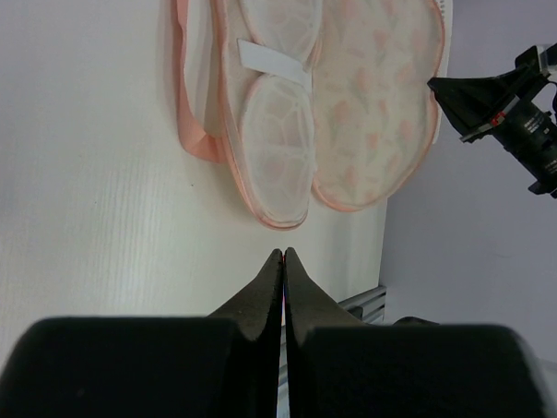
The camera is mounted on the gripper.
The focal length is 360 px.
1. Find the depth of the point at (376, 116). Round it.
The point at (376, 116) sits about 0.45 metres away.
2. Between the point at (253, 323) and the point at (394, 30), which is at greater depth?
The farther one is the point at (394, 30).
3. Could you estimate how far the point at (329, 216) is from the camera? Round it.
It's about 0.52 metres away.
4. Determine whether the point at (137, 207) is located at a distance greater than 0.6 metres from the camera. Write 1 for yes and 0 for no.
0
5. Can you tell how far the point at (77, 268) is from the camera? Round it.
That's 0.21 metres.
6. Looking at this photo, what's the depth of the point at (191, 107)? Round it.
0.27 metres, roughly.
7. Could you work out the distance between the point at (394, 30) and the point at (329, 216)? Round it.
Close to 0.25 metres.
